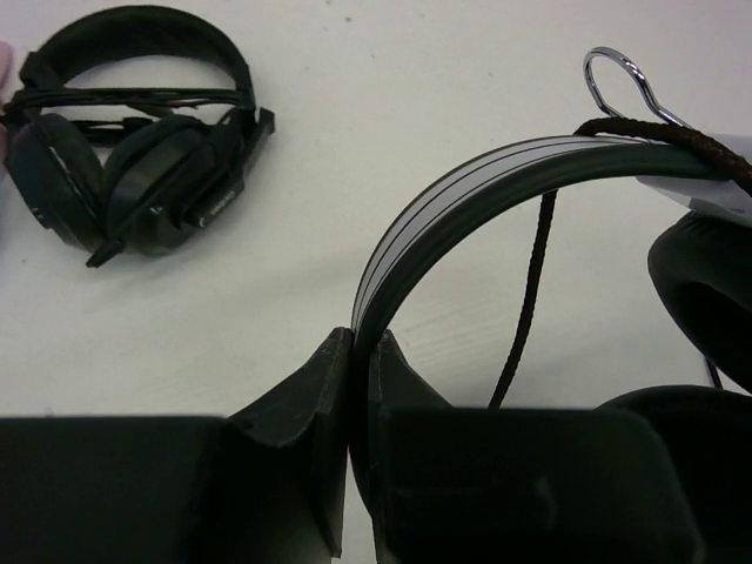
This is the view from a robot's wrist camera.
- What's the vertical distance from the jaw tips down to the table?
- roughly 0.155 metres
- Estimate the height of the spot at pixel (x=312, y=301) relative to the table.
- roughly 0.000 metres
